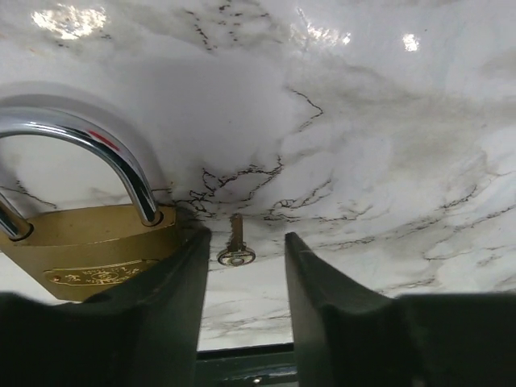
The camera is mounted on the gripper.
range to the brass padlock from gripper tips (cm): 6.9
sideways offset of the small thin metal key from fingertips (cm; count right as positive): -0.6
